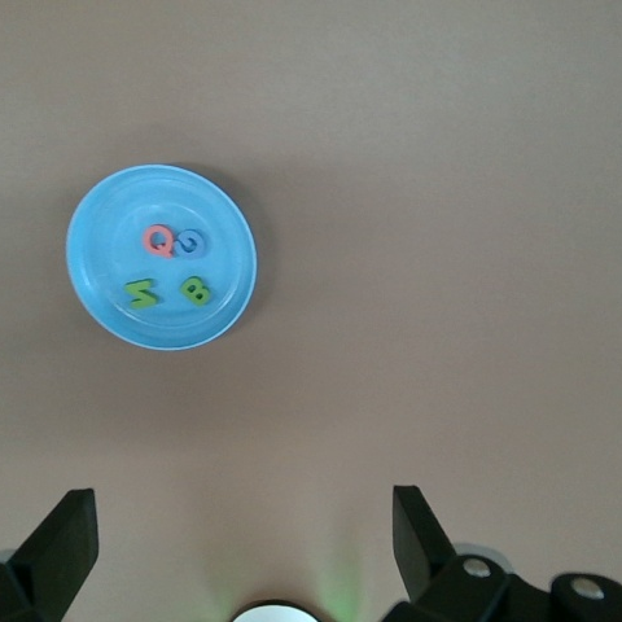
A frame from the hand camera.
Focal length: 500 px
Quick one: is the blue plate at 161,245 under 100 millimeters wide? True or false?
False

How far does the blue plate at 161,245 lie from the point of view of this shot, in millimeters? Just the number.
530

